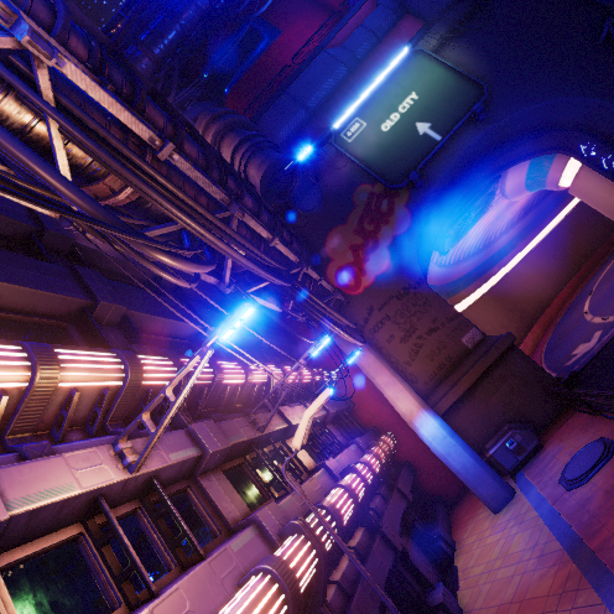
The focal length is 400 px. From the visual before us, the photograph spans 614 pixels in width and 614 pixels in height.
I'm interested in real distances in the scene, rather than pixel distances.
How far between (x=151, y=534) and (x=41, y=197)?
5775 mm

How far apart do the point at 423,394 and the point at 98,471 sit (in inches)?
653

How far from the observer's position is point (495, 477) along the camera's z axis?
49.5 feet

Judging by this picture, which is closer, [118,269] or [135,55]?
[118,269]

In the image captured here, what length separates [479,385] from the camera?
18.8 m

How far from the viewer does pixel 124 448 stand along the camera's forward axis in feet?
22.0

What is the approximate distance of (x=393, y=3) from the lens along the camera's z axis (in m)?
25.9

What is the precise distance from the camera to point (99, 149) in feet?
17.5

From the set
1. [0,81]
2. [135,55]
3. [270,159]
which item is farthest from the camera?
[135,55]

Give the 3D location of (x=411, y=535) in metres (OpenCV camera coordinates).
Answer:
(3.96, 8.52, 15.21)

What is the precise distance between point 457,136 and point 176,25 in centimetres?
3145

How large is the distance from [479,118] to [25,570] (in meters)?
24.6

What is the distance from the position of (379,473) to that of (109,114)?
570 inches

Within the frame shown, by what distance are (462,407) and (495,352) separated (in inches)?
122

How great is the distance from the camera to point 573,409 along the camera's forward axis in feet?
53.7

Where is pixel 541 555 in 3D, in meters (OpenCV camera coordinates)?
(6.06, 6.36, 10.34)

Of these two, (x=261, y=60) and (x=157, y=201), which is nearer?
(x=157, y=201)

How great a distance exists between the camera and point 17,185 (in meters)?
3.21

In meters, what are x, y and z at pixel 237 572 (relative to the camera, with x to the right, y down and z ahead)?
(-1.10, 4.21, 6.60)

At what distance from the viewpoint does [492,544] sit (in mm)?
13287

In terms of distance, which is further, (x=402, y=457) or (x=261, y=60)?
(x=261, y=60)

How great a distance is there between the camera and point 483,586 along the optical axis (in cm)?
1164

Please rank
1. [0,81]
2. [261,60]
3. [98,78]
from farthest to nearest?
1. [261,60]
2. [98,78]
3. [0,81]
